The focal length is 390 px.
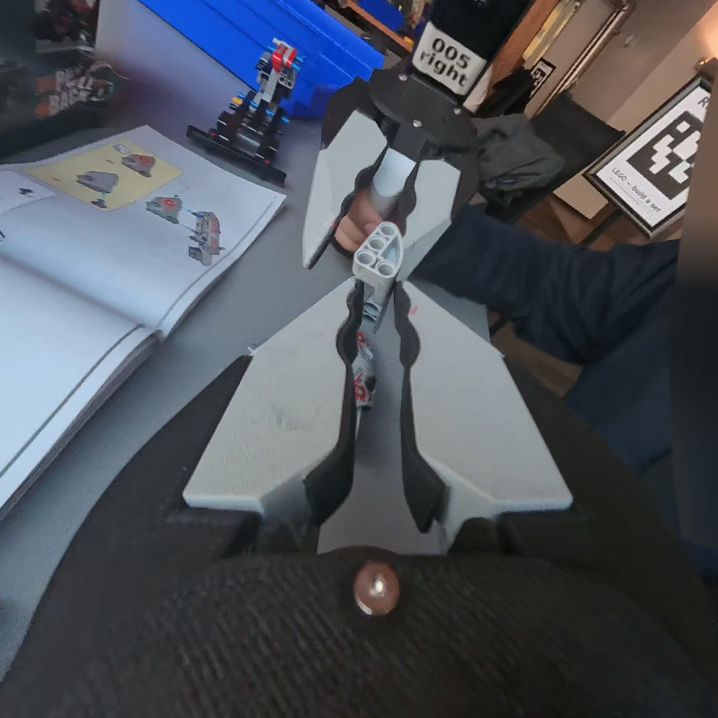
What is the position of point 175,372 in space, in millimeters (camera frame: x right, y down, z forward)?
(-91, 5, 201)

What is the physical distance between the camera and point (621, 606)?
0.171 ft

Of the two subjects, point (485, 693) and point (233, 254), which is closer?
point (485, 693)

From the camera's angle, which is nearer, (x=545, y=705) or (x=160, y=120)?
(x=545, y=705)

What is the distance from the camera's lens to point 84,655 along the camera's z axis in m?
0.05

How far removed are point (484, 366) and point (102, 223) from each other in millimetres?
235

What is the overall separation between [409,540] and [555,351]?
0.32 meters

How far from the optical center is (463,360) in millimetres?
93

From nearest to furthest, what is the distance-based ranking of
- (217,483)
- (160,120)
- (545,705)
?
(545,705), (217,483), (160,120)

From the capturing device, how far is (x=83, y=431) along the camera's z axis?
6.60 inches

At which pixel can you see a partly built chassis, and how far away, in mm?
(264, 108), 373 mm

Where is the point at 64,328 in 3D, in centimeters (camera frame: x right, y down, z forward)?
(-11.6, -1.3, 16.0)

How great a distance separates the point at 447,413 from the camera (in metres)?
0.08

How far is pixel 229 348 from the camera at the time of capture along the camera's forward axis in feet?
0.74

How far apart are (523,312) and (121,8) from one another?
593 mm

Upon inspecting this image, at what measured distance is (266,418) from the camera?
0.08 metres

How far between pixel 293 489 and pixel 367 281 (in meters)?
0.08

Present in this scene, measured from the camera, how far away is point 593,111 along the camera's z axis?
4.16 meters
